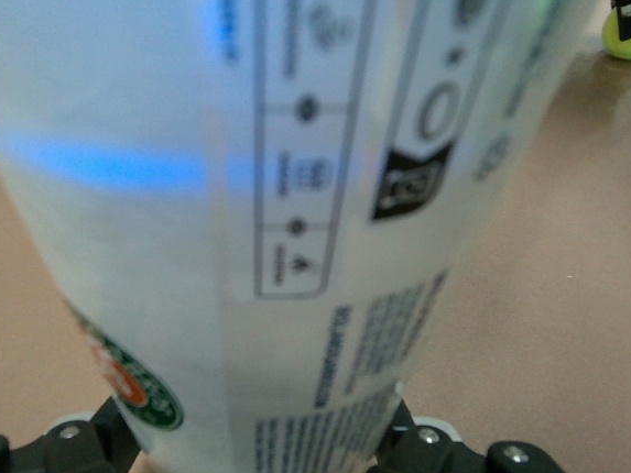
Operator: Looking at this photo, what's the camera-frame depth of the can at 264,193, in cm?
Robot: About 5.0 centimetres.
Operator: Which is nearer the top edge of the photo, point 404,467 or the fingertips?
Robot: The fingertips.
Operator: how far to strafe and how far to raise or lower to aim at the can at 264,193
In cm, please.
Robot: 0.8 centimetres to the right / 7.8 centimetres up.
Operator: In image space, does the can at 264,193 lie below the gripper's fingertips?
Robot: No.
